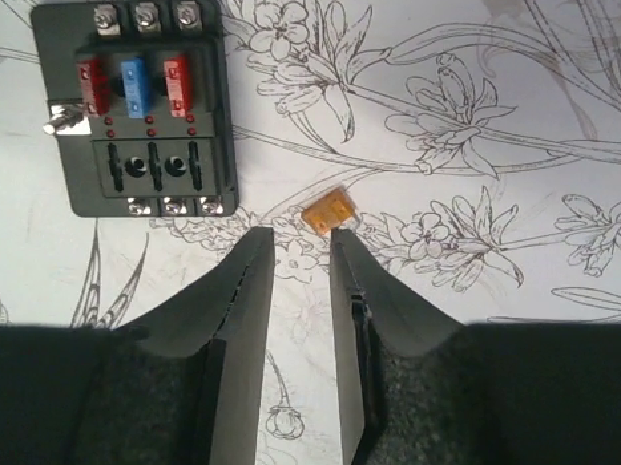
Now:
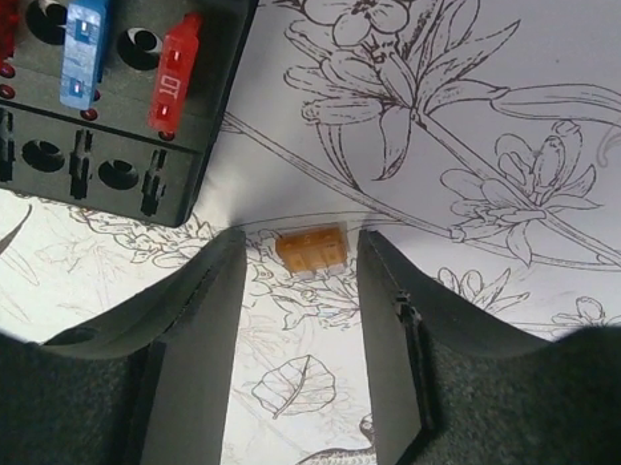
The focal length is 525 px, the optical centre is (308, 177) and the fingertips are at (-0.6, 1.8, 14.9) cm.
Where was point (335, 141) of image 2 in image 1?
[305, 122]
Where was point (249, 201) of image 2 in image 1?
[272, 186]
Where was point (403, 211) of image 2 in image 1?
[375, 161]
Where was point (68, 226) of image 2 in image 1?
[171, 243]
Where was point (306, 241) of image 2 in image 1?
[321, 206]
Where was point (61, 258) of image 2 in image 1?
[174, 272]
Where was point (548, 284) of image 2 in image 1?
[527, 192]
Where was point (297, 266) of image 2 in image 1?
[322, 228]
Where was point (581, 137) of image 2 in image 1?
[461, 61]
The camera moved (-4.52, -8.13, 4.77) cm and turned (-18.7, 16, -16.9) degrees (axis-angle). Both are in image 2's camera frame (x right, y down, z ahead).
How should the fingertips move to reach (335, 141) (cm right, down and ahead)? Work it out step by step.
Same point in image 1: (305, 122)
Lens distortion: small
Without the rotation = (305, 122) rotated by (18.7, -16, 16.9) degrees = (194, -91)
Disparity in y = -91 - 141 = -232 px
Pixels from centre = -91 - 177 = -268 px
Depth = (focal length * move down - pixels from centre * move ahead) / disparity = (525 * (-8.13) - (-268) * 4.77) / (-232) = (-4268.25 - (-1278.36)) / (-232) = -2989.89 / (-232) = 12.9 cm
Right of the camera = (x - centre x) * depth / focal length = (335 - 308) * 12.9 / 525 = 0.7 cm
Down from the camera = (y - centre y) * depth / focal length = (141 - 177) * 12.9 / 525 = -0.9 cm
From the fingertips = (right, down, depth) - fingertips = (0.7, -0.9, 12.9) - (-0.6, 1.8, 14.9) = (1.3, -2.7, -2.0) cm
Is that point where the fingertips would close? no
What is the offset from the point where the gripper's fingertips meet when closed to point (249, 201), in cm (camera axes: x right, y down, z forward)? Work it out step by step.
Same point in image 1: (272, 186)
Lens distortion: small
Without the rotation = (272, 186) rotated by (18.7, -16, 16.9) degrees = (138, -30)
Disparity in y = -30 - 201 = -231 px
Pixels from centre = -30 - 177 = -207 px
Depth = (focal length * move down - pixels from centre * move ahead) / disparity = (525 * (-8.13) - (-207) * 4.77) / (-231) = (-4268.25 - (-987.39)) / (-231) = -3280.86 / (-231) = 14.2 cm
Right of the camera = (x - centre x) * depth / focal length = (249 - 308) * 14.2 / 525 = -1.6 cm
Down from the camera = (y - centre y) * depth / focal length = (201 - 177) * 14.2 / 525 = 0.6 cm
From the fingertips = (right, down, depth) - fingertips = (-1.6, 0.6, 14.2) - (-0.6, 1.8, 14.9) = (-1.0, -1.2, -0.7) cm
Is that point where the fingertips would close? maybe
